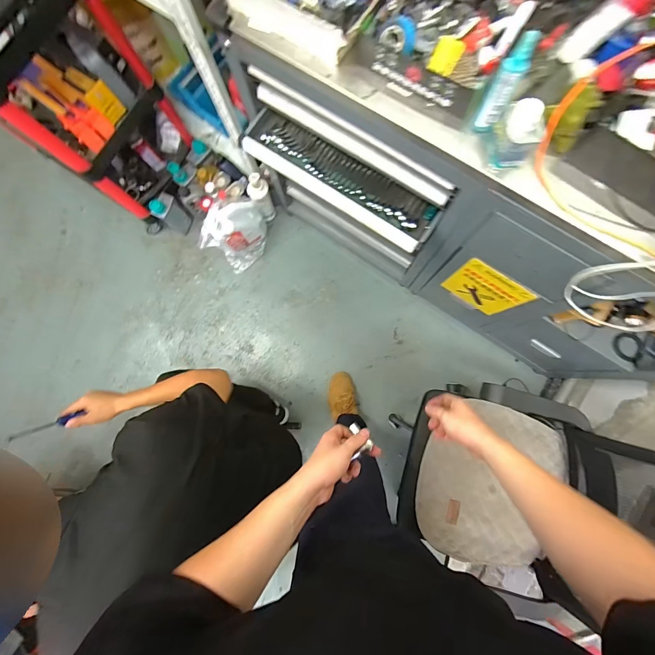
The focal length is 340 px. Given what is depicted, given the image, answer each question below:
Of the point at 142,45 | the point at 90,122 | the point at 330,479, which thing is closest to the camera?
the point at 330,479

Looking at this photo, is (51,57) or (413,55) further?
(51,57)

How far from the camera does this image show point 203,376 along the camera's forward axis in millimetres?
847

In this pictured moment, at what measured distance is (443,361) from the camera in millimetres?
1552

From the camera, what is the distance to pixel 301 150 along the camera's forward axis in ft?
3.20

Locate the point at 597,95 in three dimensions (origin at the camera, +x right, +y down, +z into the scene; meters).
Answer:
(0.496, -0.427, 0.617)

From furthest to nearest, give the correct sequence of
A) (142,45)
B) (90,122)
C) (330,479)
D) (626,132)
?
(142,45) > (90,122) > (626,132) > (330,479)

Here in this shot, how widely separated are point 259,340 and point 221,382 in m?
0.69

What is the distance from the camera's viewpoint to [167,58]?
147.1 centimetres

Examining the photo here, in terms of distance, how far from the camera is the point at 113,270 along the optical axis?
1644 millimetres

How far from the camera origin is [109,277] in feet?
5.38

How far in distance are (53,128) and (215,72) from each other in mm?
669

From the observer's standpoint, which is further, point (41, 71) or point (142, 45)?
point (142, 45)

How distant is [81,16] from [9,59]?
0.93m

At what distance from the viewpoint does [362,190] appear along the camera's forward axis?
0.95 metres

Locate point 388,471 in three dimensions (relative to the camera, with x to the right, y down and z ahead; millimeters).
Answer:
(264, 627, 1463)

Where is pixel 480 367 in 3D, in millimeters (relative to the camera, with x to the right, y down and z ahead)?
(695, 183, 1524)

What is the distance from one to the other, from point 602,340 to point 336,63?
1.00m

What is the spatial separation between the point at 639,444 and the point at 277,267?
1.48 metres

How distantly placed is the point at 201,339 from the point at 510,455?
4.433 feet

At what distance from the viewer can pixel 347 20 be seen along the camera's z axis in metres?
0.63

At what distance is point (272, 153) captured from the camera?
970mm

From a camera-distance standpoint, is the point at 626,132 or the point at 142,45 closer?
the point at 626,132
